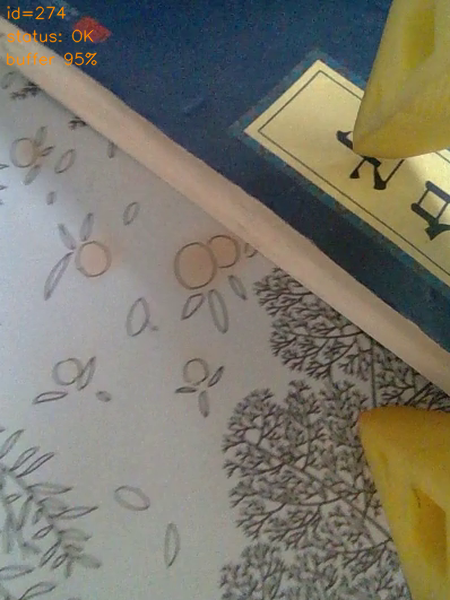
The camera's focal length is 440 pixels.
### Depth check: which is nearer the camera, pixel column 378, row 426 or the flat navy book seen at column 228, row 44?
Pixel column 378, row 426 is nearer the lens.

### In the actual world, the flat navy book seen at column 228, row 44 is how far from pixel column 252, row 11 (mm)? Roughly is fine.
Approximately 13 mm.

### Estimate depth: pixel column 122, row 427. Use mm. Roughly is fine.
Approximately 94 mm.

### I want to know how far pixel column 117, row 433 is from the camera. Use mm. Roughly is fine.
Around 94 mm.

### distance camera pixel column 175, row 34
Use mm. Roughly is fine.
Estimated at 105 mm.

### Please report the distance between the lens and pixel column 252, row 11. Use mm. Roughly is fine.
Close to 109 mm.

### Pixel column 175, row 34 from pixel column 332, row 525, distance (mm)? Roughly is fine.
Close to 117 mm.

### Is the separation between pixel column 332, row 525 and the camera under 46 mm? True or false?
False.

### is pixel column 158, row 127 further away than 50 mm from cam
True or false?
True.

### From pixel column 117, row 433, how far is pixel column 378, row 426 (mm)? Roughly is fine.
Somewhere around 53 mm.

